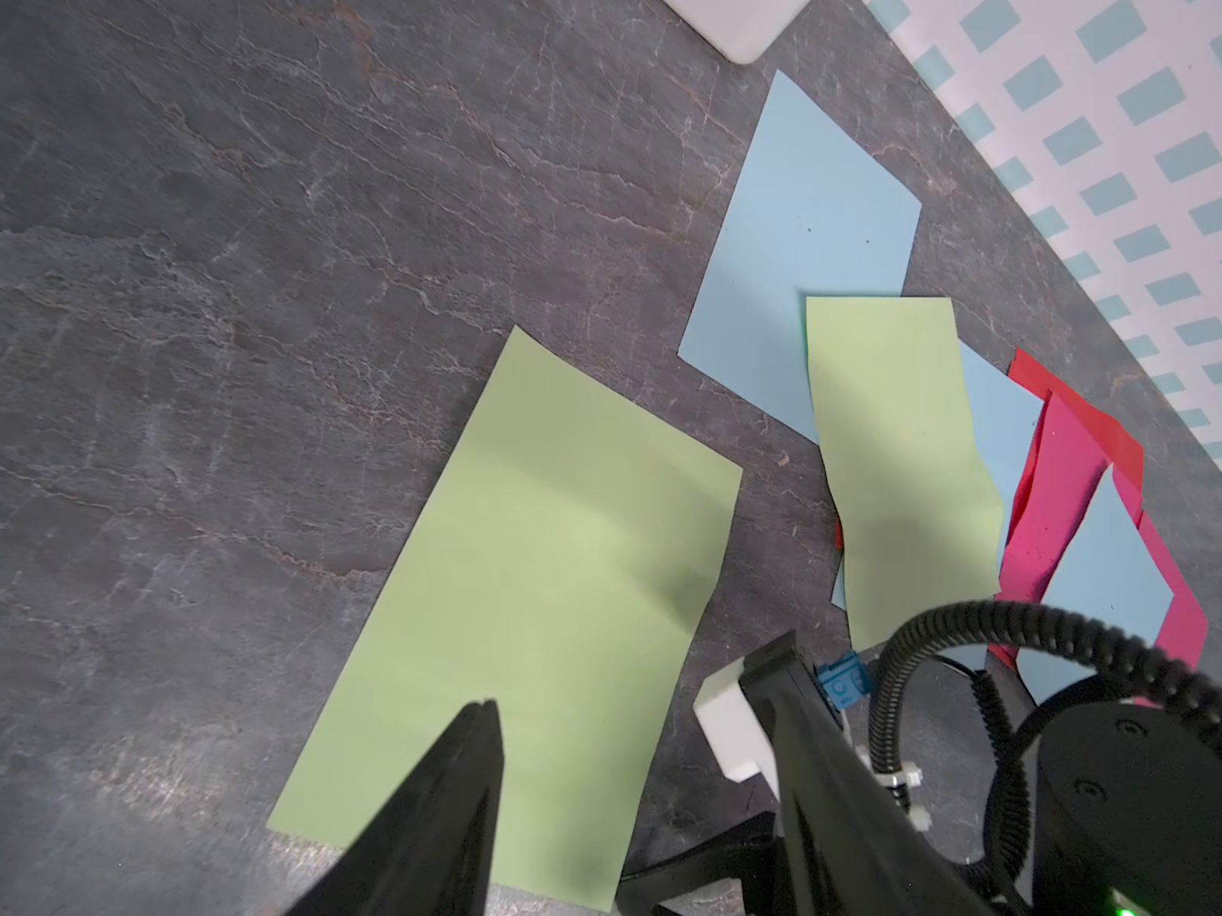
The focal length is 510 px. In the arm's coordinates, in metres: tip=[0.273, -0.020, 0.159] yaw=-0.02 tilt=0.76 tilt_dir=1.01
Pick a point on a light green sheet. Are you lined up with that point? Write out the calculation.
Light green sheet: pixel (548, 588)
Spot straight below the gripper: (487, 623)
Gap right in the image ≈ 0.027 m
Gap up in the image ≈ 0.013 m
Image right, in the arm's axes = (cos(yaw), sin(yaw)) = (cos(-0.02), sin(-0.02)) = (1.000, -0.020)
Image up, in the arm's axes = (-sin(yaw), cos(yaw)) = (0.020, 1.000)
Move = gap right × image right + gap up × image up = 0.027 × (1.000, -0.020) + 0.013 × (0.020, 1.000) = (0.027, 0.012) m
Goal = tip + move = (0.273, -0.020) + (0.027, 0.012) = (0.300, -0.008) m
Distance to move = √(0.027² + 0.012²) = 0.030 m
Lined up (within 0.02 m)? 0.030 ≥ 0.02, so no
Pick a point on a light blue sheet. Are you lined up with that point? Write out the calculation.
Light blue sheet: pixel (819, 218)
Spot straight below the gripper: (487, 623)
Gap right in the image ≈ 0.205 m
Gap up in the image ≈ 0.228 m
Image right, in the arm's axes = (cos(yaw), sin(yaw)) = (cos(-0.02), sin(-0.02)) = (1.000, -0.020)
Image up, in the arm's axes = (-sin(yaw), cos(yaw)) = (0.020, 1.000)
Move = gap right × image right + gap up × image up = 0.205 × (1.000, -0.020) + 0.228 × (0.020, 1.000) = (0.210, 0.224) m
Goal = tip + move = (0.273, -0.020) + (0.210, 0.224) = (0.483, 0.204) m
Distance to move = √(0.210² + 0.224²) = 0.307 m
Lined up (within 0.02 m)? 0.307 ≥ 0.02, so no
